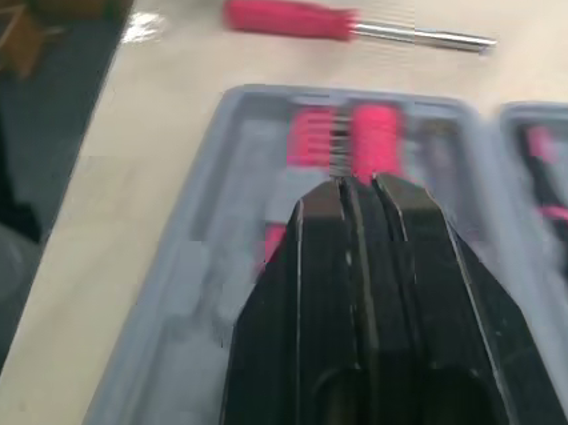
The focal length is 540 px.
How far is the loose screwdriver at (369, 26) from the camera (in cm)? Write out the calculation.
Actual size ≈ 18.2 cm
Opposite edges: (222, 10), (495, 41)
Size in pixels = √((495 − 222)² + (41 − 10)²) = 275 px
Depth = focal length × actual size / size in pixels = 540 × 18.2 / 275 = 35.7 cm
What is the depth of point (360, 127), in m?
0.245
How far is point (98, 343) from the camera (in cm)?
18.1
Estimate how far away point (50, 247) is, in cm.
21.2
